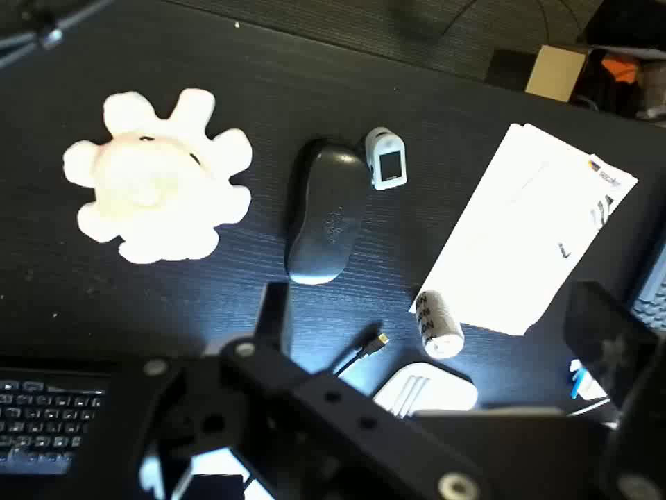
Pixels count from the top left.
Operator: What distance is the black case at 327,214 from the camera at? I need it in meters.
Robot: 0.549 m.
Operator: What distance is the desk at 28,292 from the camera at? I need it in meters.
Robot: 0.545 m.
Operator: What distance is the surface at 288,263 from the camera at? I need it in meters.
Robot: 0.575 m.
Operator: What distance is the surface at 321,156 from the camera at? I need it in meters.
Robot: 0.524 m.
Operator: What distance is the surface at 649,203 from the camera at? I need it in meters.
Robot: 0.732 m.
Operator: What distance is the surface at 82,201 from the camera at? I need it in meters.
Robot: 0.512 m.
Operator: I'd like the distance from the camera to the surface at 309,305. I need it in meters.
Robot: 0.662 m.
